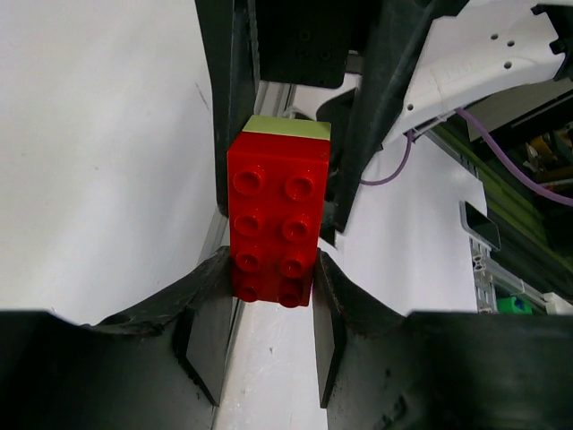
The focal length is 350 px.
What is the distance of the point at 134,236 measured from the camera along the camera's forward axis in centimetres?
36.6

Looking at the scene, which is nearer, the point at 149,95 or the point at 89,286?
the point at 89,286

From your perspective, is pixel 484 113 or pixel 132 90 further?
pixel 484 113

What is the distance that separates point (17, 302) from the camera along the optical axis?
29.2cm

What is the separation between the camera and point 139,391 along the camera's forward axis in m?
0.06

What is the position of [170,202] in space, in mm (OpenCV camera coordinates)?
(-133, -18, 403)

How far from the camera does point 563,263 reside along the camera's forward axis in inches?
139.61

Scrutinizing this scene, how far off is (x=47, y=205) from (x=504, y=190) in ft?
12.39

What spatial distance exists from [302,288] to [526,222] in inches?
156.33

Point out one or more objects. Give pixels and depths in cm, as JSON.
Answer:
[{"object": "red brick", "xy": [273, 225], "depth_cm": 12.2}]

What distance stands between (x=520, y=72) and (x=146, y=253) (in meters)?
0.43

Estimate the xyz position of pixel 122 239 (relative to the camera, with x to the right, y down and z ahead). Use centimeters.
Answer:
(-16.8, 2.2, 35.9)

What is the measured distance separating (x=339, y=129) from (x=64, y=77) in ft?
1.04

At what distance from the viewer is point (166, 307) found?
0.275ft

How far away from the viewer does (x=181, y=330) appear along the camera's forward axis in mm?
73

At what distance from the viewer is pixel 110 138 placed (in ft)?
1.27

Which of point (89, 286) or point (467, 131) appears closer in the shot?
point (89, 286)

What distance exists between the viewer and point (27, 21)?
0.38 m
